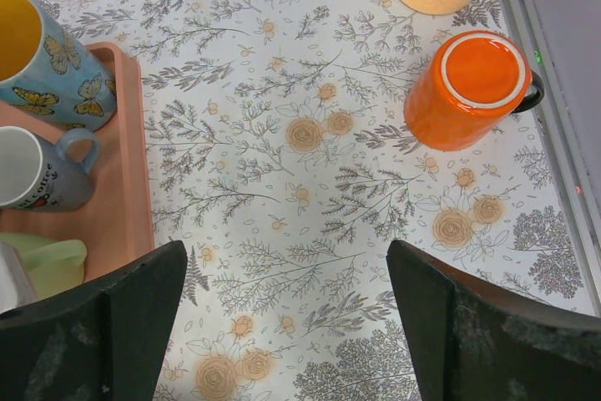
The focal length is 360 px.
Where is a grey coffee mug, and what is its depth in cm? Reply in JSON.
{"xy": [22, 175], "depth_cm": 31.0}
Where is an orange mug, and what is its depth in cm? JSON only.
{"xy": [470, 89], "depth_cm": 30.3}
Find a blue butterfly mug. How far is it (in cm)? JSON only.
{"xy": [15, 54], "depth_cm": 32.6}
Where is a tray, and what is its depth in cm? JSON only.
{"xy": [111, 223], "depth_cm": 37.3}
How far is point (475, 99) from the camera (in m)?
0.30
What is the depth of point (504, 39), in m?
0.31
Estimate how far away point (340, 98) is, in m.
0.40
